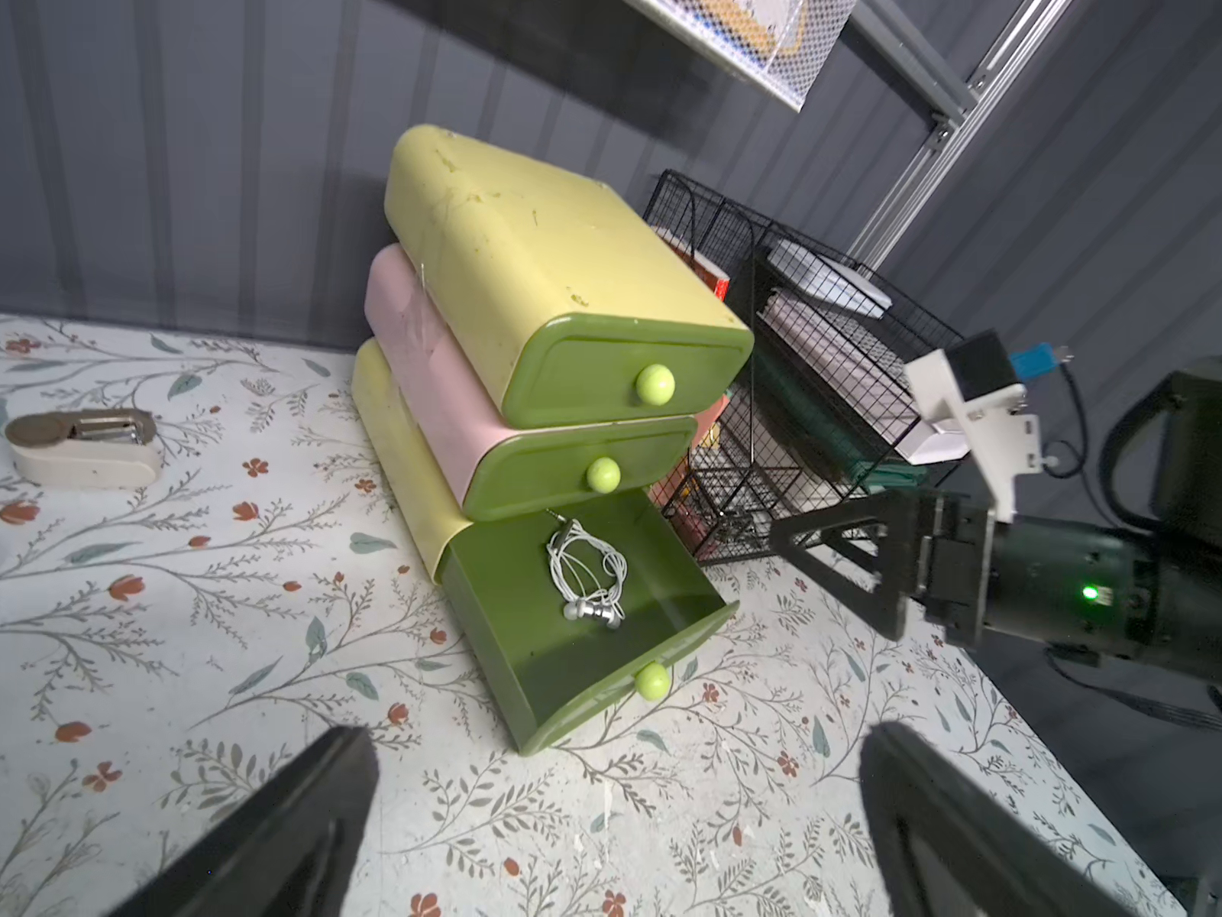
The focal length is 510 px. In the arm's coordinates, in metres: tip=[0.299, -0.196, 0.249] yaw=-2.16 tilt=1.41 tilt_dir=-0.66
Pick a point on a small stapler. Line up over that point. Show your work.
Small stapler: pixel (82, 452)
Where the gripper would land: below the picture
Offset right in the picture: about -0.259 m
Offset up in the picture: about 0.202 m
Picture right, in the arm's axes = (cos(yaw), sin(yaw)) = (cos(-2.16), sin(-2.16)) = (-0.556, -0.831)
Picture up, in the arm's axes = (-sin(yaw), cos(yaw)) = (0.831, -0.556)
Move = offset right * picture right + offset up * picture up = -0.259 * (-0.556, -0.831) + 0.202 * (0.831, -0.556) = (0.312, 0.103) m
New position = tip + move = (0.299, -0.196) + (0.312, 0.103) = (0.611, -0.093) m
Distance to move = sqrt(0.312^2 + 0.103^2) = 0.329 m
Lined up before moving (within 0.02 m)? 0.329 >= 0.02, so no
